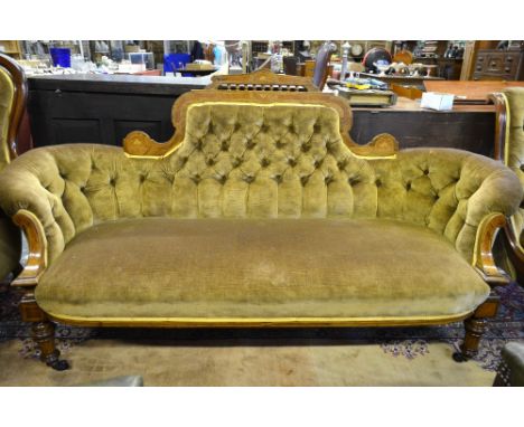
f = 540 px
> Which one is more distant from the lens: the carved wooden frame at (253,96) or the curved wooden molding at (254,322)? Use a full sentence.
Looking at the carved wooden frame at (253,96) and the curved wooden molding at (254,322), the one further back is the carved wooden frame.
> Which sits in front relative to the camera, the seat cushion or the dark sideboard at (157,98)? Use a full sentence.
Depth-wise, of the seat cushion and the dark sideboard at (157,98), the nearer is the seat cushion.
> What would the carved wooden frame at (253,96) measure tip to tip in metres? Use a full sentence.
The length of the carved wooden frame at (253,96) is about 1.08 m.
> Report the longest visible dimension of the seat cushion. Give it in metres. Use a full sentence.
The longest side of the seat cushion is approximately 1.45 m.
